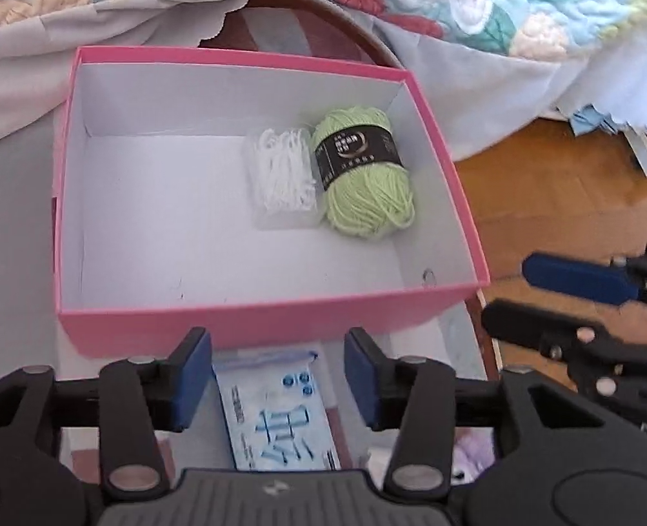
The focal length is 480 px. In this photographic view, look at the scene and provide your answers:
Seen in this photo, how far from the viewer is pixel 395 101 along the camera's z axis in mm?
428

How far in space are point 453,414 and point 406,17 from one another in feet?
1.240

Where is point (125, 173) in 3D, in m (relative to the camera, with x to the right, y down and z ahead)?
(-0.169, -0.076, 0.384)

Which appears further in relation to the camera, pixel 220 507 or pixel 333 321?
pixel 333 321

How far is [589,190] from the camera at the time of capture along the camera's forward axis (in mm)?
646

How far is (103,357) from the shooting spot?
1.043 ft

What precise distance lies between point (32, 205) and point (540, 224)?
0.560 metres

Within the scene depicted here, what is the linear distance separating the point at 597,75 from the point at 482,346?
1.390 feet

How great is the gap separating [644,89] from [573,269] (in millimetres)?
532

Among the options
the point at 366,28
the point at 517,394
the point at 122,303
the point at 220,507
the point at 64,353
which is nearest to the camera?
the point at 220,507

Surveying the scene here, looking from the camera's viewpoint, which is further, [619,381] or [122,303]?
[122,303]

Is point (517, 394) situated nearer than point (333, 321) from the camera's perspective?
Yes

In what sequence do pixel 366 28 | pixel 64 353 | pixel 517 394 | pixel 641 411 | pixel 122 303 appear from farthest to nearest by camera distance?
pixel 366 28
pixel 122 303
pixel 64 353
pixel 641 411
pixel 517 394

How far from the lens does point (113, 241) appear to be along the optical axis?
357mm

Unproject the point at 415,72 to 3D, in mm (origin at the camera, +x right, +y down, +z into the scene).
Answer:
(91, -178, 426)

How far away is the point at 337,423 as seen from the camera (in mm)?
366

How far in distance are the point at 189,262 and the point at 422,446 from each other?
0.330m

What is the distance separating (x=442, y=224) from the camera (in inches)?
15.02

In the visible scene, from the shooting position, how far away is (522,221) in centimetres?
55.3

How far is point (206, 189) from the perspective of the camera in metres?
0.406

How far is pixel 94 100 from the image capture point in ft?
1.125

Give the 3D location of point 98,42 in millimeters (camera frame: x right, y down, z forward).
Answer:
(-194, -192, 355)

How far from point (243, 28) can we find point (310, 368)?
0.335m
